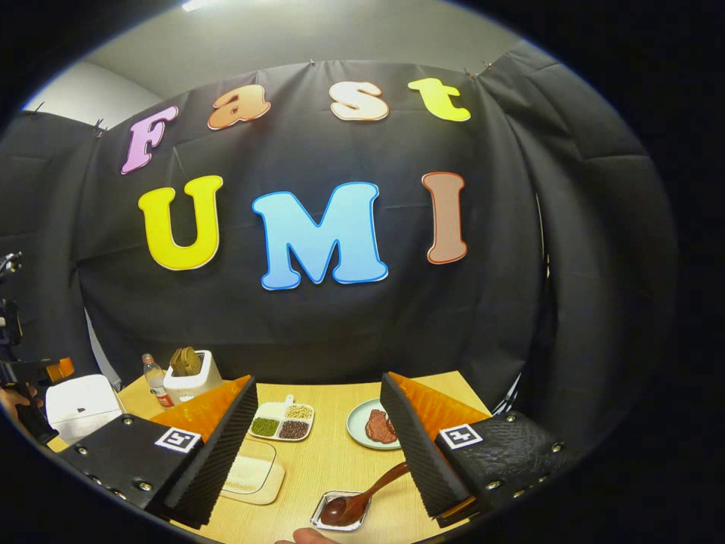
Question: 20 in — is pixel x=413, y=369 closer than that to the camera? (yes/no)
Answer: No

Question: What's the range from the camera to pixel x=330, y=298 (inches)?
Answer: About 25.4 in

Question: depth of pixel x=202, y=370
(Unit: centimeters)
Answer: About 44.2 cm

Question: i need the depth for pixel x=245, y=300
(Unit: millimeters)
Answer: About 615 mm

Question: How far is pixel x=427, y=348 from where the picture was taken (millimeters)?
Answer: About 705 mm

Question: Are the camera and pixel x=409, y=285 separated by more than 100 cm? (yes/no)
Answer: No

